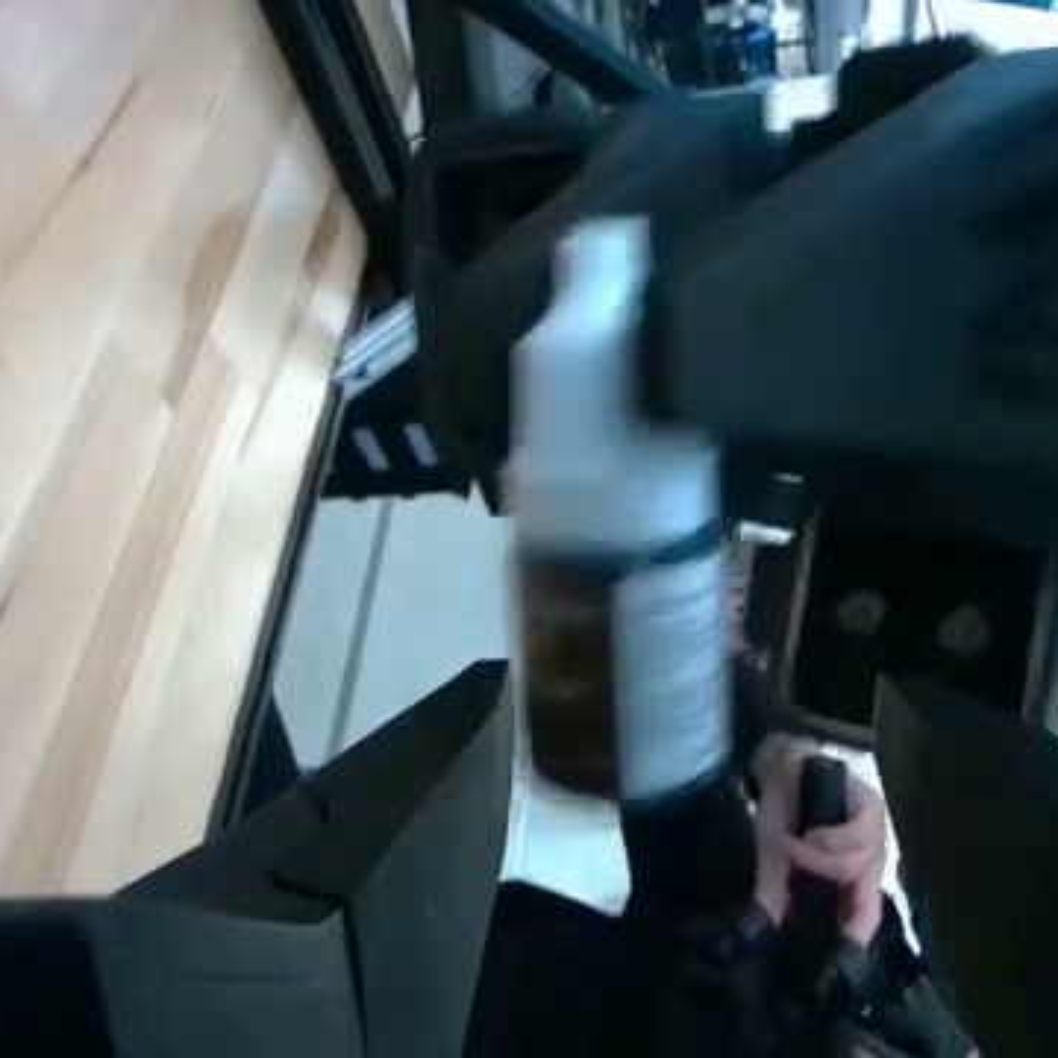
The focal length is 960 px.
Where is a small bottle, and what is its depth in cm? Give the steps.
Location: (612, 486)
Edges: (592, 221), (638, 798)
Apparent size = sqrt((638 - 592)^2 + (798 - 221)^2) = 579 px
Physical size ≈ 4.7 cm
Depth = focal length * physical size / apparent size = 960 * 4.7 / 579 = 7.8 cm
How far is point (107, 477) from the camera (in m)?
0.331
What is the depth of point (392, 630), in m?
2.556
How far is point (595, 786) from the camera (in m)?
0.080
